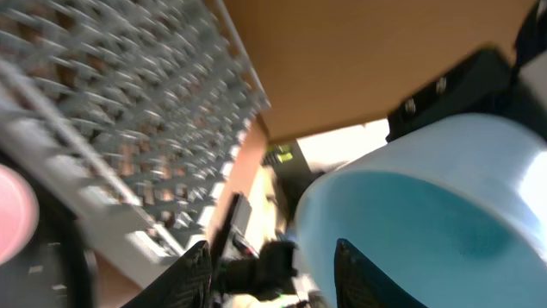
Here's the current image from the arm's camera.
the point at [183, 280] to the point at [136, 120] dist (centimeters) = 41
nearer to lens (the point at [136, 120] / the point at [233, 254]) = point at [136, 120]
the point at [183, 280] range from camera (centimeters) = 7
